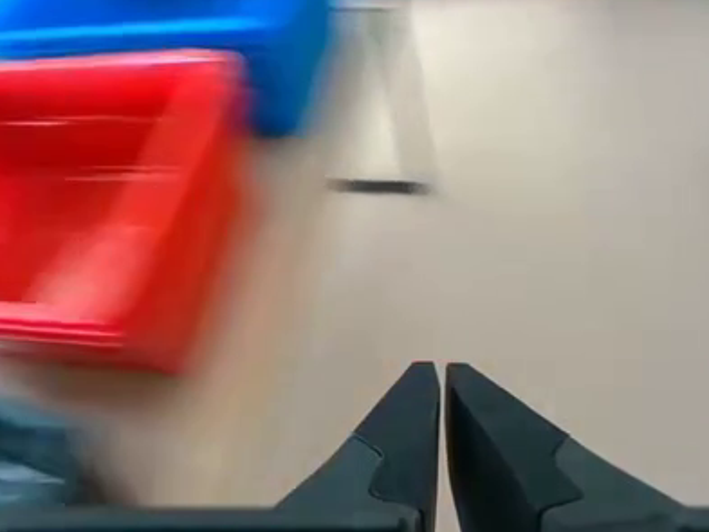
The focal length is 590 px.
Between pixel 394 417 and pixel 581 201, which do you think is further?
pixel 581 201

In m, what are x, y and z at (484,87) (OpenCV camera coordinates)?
(0.111, -0.152, 0.497)

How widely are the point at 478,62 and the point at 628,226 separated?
213 millimetres

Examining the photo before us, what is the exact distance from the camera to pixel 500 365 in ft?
1.18

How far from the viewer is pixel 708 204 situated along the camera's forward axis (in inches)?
15.00

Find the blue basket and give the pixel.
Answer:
(166, 8)

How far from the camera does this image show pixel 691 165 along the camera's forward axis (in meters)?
0.40

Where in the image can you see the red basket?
[42, 226]

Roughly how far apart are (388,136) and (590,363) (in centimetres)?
25.2

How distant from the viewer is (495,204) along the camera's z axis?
42.7cm

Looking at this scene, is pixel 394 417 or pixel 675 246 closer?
pixel 394 417

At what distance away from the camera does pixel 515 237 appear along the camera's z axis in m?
0.41

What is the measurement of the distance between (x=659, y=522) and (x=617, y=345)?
0.34m

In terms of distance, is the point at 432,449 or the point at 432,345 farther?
the point at 432,345

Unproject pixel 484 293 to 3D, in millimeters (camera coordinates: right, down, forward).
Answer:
(88, 18, 390)

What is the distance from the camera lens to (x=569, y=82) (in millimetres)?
476

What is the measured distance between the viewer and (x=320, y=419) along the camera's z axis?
373 mm

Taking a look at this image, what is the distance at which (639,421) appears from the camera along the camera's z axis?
12.58 inches

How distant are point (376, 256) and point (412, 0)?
30.9 centimetres
